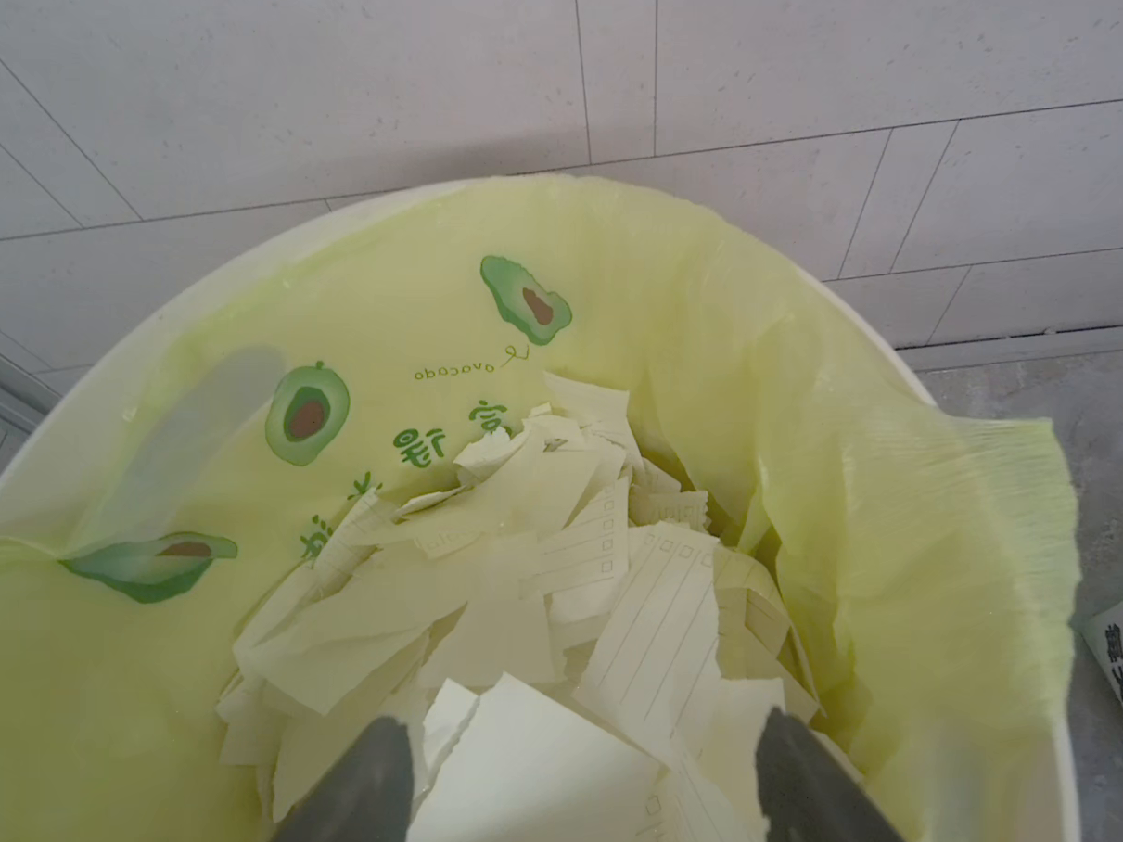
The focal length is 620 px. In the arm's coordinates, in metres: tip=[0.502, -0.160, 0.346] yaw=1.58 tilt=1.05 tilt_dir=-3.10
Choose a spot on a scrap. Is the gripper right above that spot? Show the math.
Scrap: at (542, 772)
Going straight down, the gripper lands at: (612, 771)
Offset right in the image ≈ -0.021 m
Offset up in the image ≈ 0.000 m
Image right, in the arm's axes = (cos(yaw), sin(yaw)) = (cos(1.58), sin(1.58)) = (-0.009, 1.000)
Image up, in the arm's axes = (-sin(yaw), cos(yaw)) = (-1.000, -0.009)
Move = offset right × image right + offset up × image up = -0.021 × (-0.009, 1.000) + 0.000 × (-1.000, -0.009) = (0.000, -0.021) m
Target = tip + move = (0.502, -0.160) + (0.000, -0.021) = (0.502, -0.181) m
Length of the move = √(0.000² + (-0.021)²) = 0.021 m
Lined up (within 0.02 m)? 0.021 ≥ 0.02, so no
